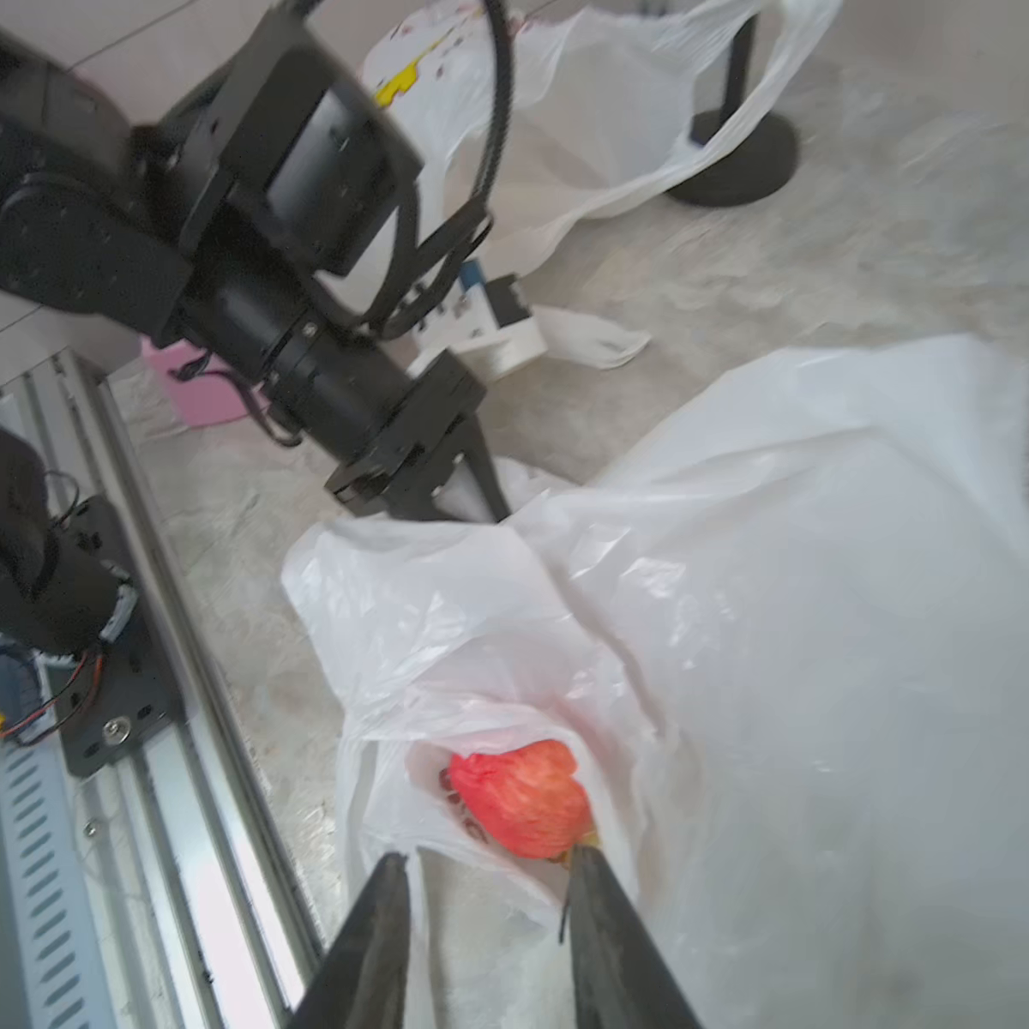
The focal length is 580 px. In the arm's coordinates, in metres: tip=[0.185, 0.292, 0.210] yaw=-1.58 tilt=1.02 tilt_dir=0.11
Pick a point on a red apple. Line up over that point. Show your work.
Red apple: at (521, 797)
Where the gripper would land: (585, 890)
Gap right in the picture ≈ -0.017 m
Gap up in the picture ≈ 0.027 m
Picture right, in the arm's axes = (cos(yaw), sin(yaw)) = (cos(-1.58), sin(-1.58)) = (-0.009, -1.000)
Picture up, in the arm's axes = (-sin(yaw), cos(yaw)) = (1.000, -0.009)
Move = gap right × picture right + gap up × picture up = -0.017 × (-0.009, -1.000) + 0.027 × (1.000, -0.009) = (0.027, 0.017) m
New position = tip + move = (0.185, 0.292) + (0.027, 0.017) = (0.212, 0.309) m
Distance to move = √(0.027² + 0.017²) = 0.032 m
Lined up to begin with (within 0.02 m)? 0.032 ≥ 0.02, so no
